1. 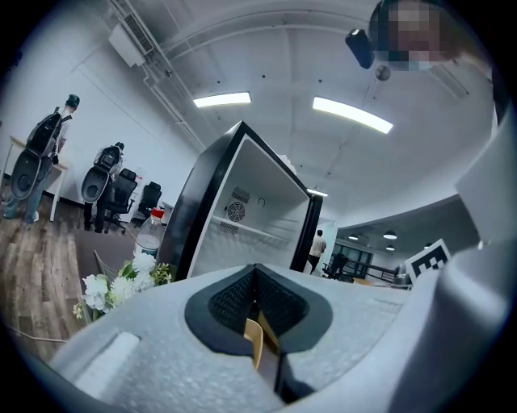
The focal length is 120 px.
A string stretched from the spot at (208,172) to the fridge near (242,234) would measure 0.36 metres.
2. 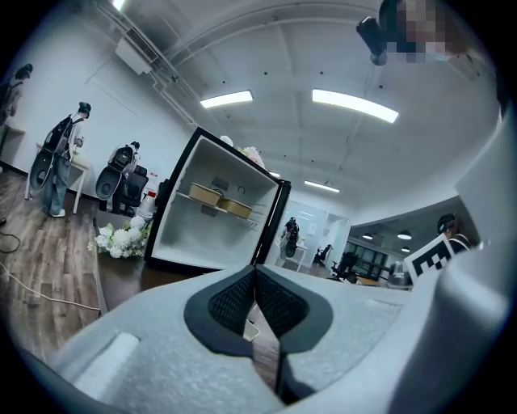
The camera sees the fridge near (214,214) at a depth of 0.62 metres.
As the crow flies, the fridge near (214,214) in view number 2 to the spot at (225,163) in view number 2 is 0.27 metres.
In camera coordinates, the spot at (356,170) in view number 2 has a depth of 3.36 metres.
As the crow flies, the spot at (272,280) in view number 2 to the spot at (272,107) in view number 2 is 3.59 metres.
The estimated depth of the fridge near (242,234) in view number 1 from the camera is 0.54 metres.
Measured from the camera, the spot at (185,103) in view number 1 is 2.40 metres away.
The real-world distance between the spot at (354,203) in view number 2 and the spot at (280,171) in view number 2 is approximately 3.60 metres.
